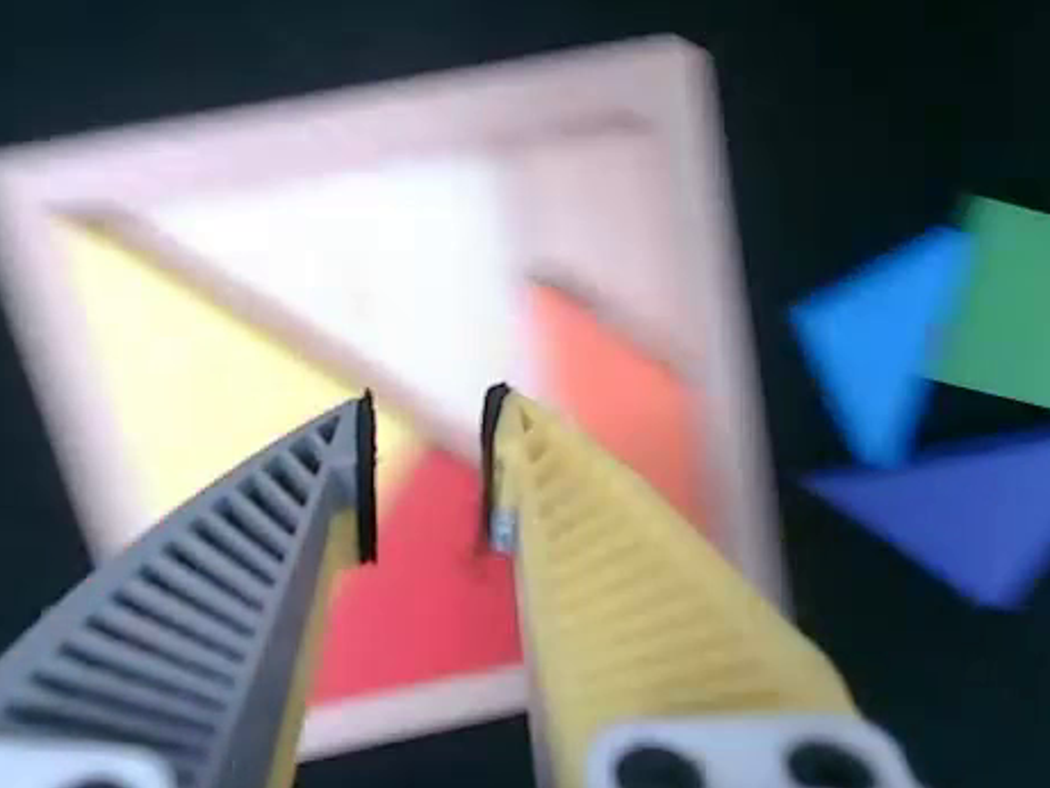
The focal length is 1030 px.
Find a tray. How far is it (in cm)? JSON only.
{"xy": [335, 124], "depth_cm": 17.6}
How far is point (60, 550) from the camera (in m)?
0.193
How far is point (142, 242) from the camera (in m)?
0.179
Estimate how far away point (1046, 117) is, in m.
0.186
